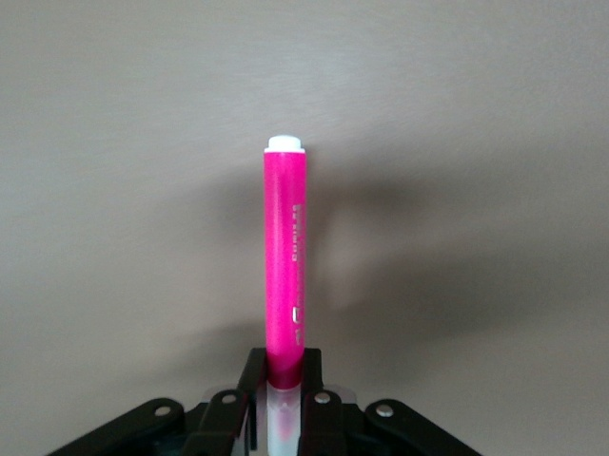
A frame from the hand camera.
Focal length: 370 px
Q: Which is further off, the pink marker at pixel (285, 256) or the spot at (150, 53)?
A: Farther: the spot at (150, 53)
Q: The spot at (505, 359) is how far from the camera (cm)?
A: Its depth is about 18.4 centimetres.
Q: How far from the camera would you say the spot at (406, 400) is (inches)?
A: 7.6 inches from the camera.
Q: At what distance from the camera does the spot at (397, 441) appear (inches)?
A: It's 3.9 inches away.
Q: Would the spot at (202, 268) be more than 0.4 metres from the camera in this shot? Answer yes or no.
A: No.
